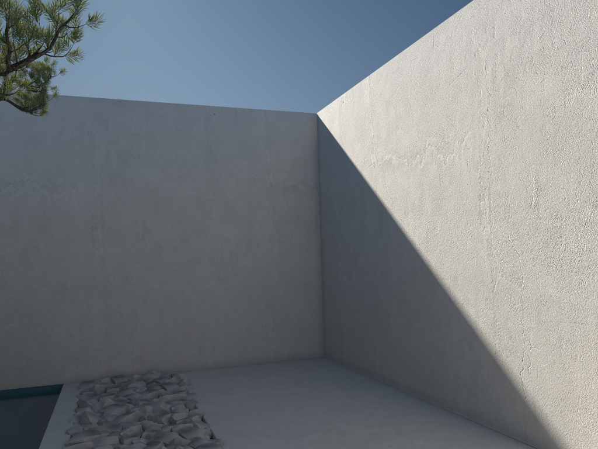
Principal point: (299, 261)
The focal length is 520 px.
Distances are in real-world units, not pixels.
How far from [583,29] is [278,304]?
3.87 m

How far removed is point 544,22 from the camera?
9.20 ft

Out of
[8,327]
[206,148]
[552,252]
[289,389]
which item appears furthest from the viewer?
[206,148]

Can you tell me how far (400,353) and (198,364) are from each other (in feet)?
7.20

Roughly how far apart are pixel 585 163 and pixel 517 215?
1.70 feet

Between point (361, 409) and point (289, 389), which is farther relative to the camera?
point (289, 389)

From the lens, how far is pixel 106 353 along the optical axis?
5070 mm

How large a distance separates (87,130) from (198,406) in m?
2.88

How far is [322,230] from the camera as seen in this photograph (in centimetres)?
580

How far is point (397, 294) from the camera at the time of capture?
14.2 ft

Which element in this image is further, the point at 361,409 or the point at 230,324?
the point at 230,324

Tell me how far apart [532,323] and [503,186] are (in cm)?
83

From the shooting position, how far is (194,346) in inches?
211

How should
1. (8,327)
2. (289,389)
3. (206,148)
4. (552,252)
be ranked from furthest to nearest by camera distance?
(206,148), (8,327), (289,389), (552,252)

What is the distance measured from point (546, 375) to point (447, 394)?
3.17 ft

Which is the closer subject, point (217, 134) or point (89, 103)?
point (89, 103)

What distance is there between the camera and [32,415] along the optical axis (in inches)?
161

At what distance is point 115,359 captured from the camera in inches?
201

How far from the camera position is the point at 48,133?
193 inches

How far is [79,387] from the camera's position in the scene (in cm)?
470

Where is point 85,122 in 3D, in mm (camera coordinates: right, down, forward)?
(-2070, -1352, 5009)

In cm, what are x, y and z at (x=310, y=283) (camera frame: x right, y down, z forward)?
(13, 24, 581)

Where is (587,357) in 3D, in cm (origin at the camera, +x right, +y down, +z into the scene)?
(146, 48, 262)
